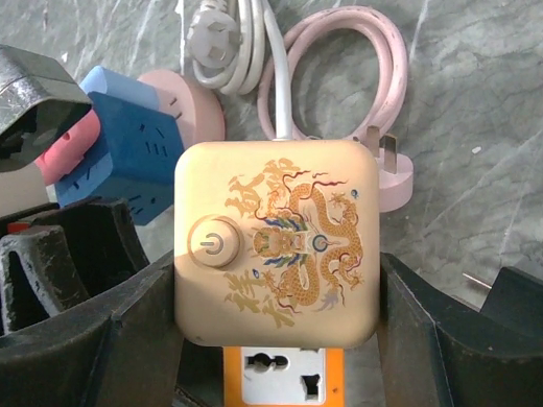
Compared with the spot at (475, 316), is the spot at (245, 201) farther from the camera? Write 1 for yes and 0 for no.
1

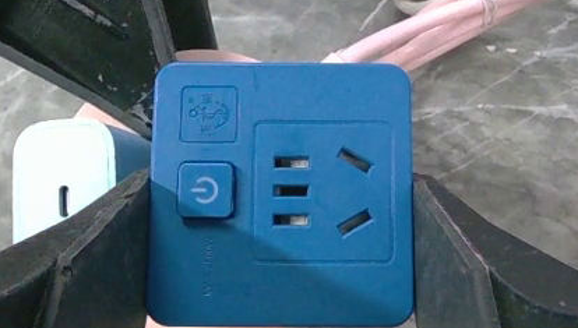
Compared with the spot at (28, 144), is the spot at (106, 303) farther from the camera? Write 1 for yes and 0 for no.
0

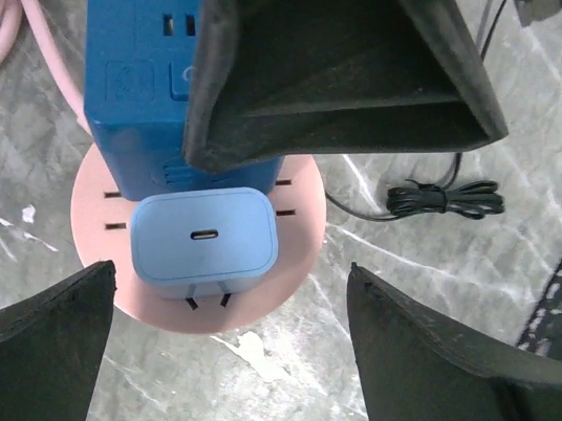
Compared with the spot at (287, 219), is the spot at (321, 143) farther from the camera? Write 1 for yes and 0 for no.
0

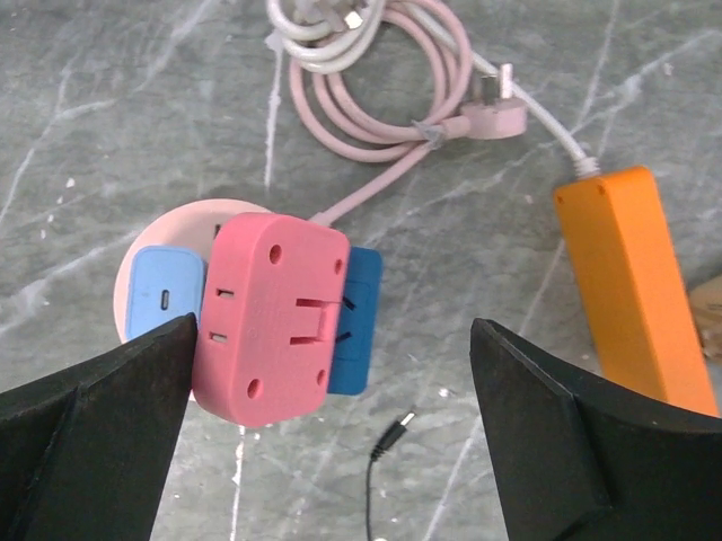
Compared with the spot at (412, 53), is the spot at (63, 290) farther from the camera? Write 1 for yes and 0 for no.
0

